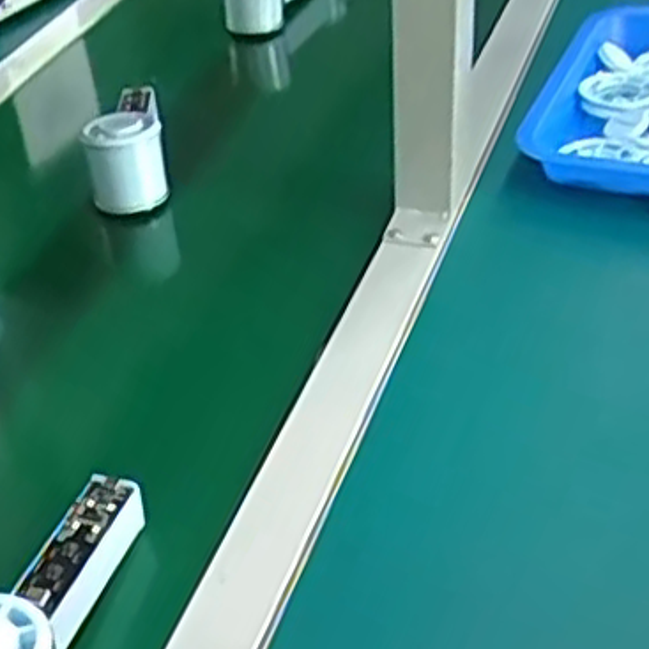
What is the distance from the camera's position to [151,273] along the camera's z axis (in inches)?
32.11

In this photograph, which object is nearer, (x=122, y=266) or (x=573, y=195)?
(x=573, y=195)

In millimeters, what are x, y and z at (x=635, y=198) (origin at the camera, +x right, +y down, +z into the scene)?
(204, -82, 715)

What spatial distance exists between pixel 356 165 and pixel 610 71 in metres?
0.24

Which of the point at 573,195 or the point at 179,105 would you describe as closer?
the point at 573,195

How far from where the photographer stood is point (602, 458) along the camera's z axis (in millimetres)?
796

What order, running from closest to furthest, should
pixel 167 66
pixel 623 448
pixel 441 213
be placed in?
1. pixel 441 213
2. pixel 623 448
3. pixel 167 66

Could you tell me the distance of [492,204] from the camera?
2.381ft

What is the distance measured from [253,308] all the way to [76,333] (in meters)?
0.23

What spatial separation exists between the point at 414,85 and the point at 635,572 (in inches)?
17.25

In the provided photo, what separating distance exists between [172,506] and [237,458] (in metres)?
0.11

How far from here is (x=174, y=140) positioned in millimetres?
1622

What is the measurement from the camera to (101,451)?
3.437 ft

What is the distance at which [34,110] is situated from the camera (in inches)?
43.09

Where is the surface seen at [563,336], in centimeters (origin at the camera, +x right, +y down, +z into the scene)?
(16.5, 1.0, 74.0)

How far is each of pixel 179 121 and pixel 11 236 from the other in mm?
537

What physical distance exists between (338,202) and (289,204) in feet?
0.15

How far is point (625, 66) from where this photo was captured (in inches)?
33.16

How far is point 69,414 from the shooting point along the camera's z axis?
3.406 ft

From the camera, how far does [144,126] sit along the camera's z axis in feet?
2.38

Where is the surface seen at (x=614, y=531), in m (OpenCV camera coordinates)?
(0.229, 0.165, 0.833)

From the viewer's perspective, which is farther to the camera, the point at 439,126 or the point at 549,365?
the point at 549,365

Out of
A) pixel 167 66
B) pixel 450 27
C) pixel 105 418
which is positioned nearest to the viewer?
pixel 450 27
